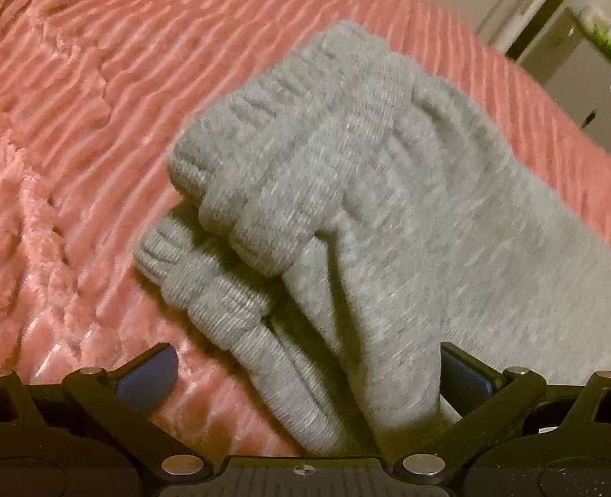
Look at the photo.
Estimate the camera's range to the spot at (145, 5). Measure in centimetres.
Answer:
22.1 centimeters
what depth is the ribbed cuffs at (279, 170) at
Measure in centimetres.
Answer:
11.7 centimeters
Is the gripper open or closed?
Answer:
Open
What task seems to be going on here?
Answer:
Handling or folding clothes
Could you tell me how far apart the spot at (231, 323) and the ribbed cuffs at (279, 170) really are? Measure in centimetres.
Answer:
5.4 centimeters
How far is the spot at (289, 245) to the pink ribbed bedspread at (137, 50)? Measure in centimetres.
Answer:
17.1 centimeters
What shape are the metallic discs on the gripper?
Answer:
Round or oval
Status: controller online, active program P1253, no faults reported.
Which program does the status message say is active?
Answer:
The active program is P1253.
